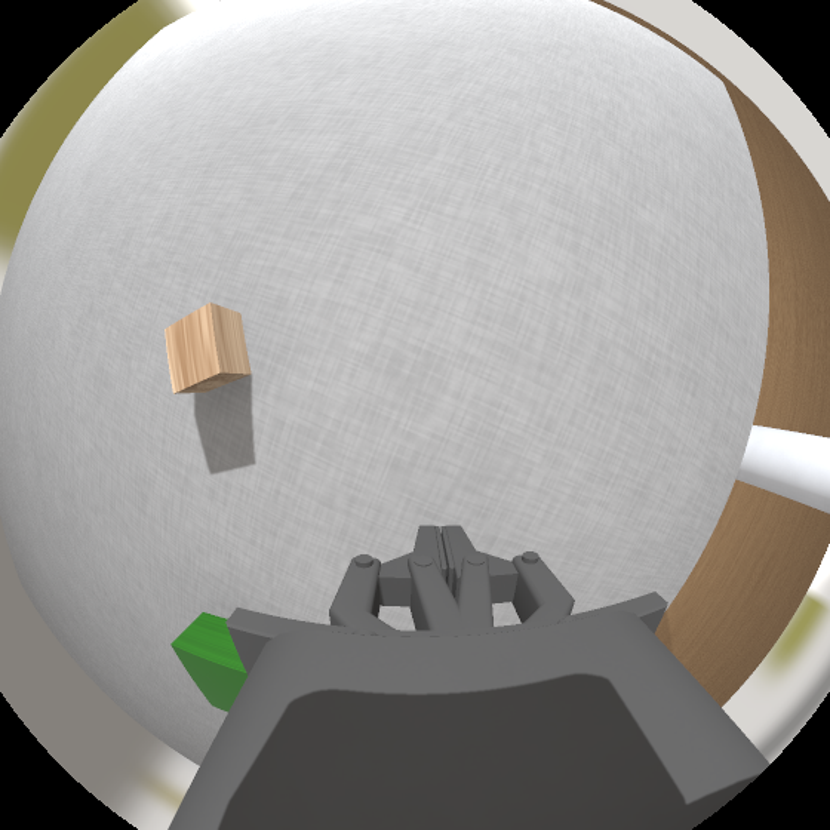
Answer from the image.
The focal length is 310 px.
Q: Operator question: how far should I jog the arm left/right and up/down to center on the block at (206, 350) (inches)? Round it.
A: left: 3, up: 3
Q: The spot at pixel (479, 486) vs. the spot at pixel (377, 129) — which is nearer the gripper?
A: spot at pixel (479, 486)
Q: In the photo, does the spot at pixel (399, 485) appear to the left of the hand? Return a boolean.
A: True
